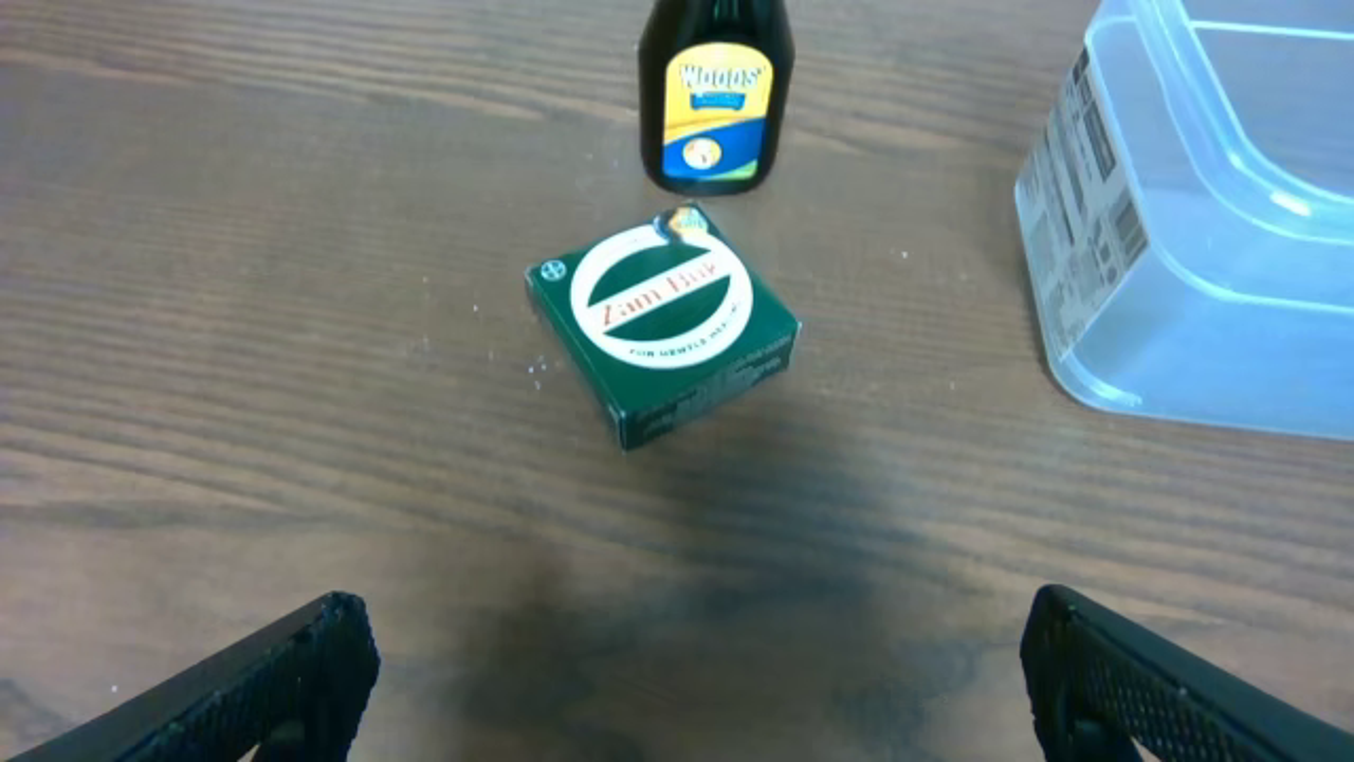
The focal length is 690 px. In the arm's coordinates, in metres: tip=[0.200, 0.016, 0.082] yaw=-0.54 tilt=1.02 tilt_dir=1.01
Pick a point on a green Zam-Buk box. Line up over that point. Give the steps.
Green Zam-Buk box: at (673, 327)
Spot straight below the gripper: (661, 712)
Gap right in the picture ≈ 0.000 m
Gap up in the picture ≈ 0.104 m
Picture right, in the arm's axes = (cos(yaw), sin(yaw)) = (cos(-0.54), sin(-0.54)) = (0.858, -0.514)
Picture up, in the arm's axes = (-sin(yaw), cos(yaw)) = (0.514, 0.858)
Move = gap right × picture right + gap up × picture up = 0.000 × (0.858, -0.514) + 0.104 × (0.514, 0.858) = (0.053, 0.089) m
New position = tip + move = (0.200, 0.016) + (0.053, 0.089) = (0.253, 0.105) m
Length of the move = √(0.053² + 0.089²) = 0.104 m
Lined up already (within 0.02 m)? 0.104 ≥ 0.02, so no
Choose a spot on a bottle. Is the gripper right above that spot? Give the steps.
Bottle: at (716, 45)
Spot straight below the gripper: (661, 712)
Gap right in the picture ≈ 0.011 m
Gap up in the picture ≈ 0.186 m
Picture right, in the arm's axes = (cos(yaw), sin(yaw)) = (cos(-0.54), sin(-0.54)) = (0.858, -0.514)
Picture up, in the arm's axes = (-sin(yaw), cos(yaw)) = (0.514, 0.858)
Move = gap right × picture right + gap up × picture up = 0.011 × (0.858, -0.514) + 0.186 × (0.514, 0.858) = (0.105, 0.154) m
New position = tip + move = (0.200, 0.016) + (0.105, 0.154) = (0.305, 0.170) m
Length of the move = √(0.105² + 0.154²) = 0.186 m
Lined up (within 0.02 m)? 0.186 ≥ 0.02, so no
